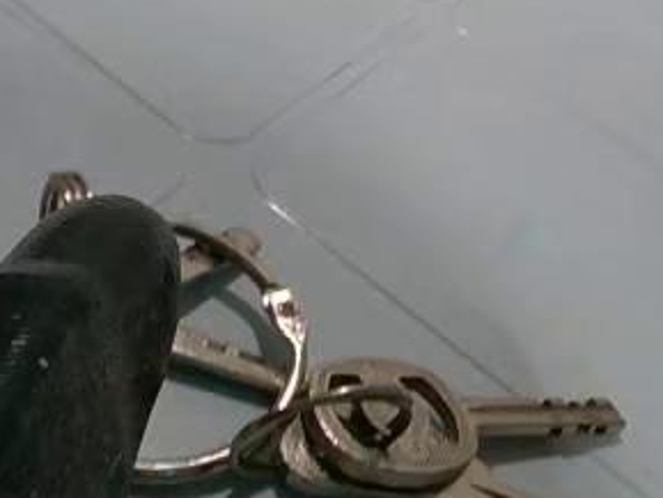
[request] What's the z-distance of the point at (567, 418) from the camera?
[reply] Approximately 14.4 cm.
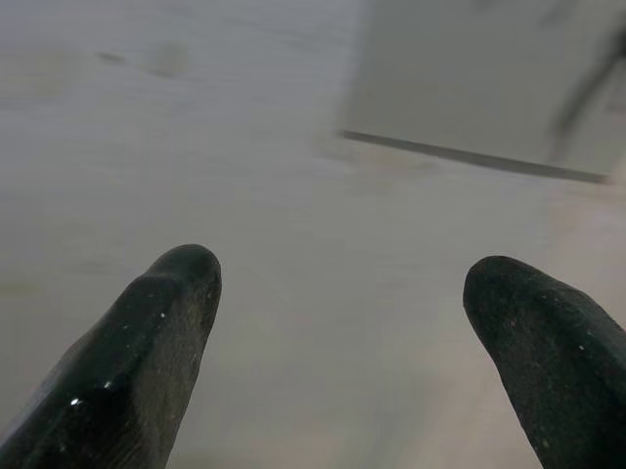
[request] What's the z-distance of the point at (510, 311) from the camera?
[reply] Approximately 8.3 cm.
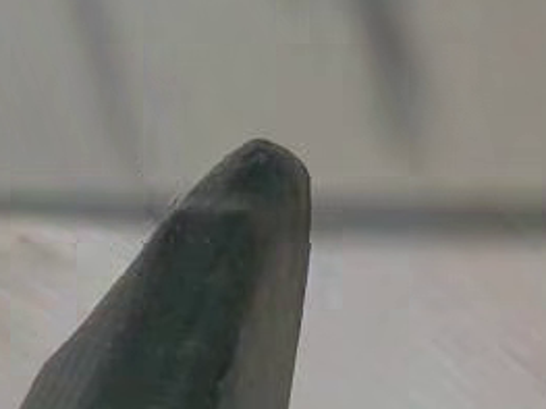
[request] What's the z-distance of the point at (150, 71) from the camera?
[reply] Approximately 18.2 cm.
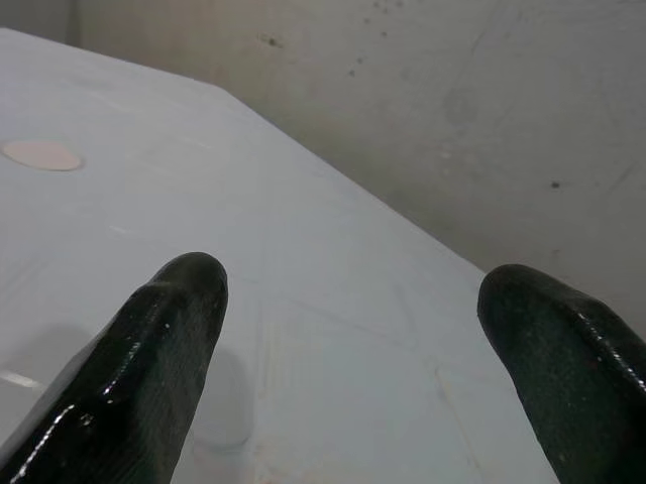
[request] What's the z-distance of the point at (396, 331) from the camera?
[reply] Approximately 28.6 cm.
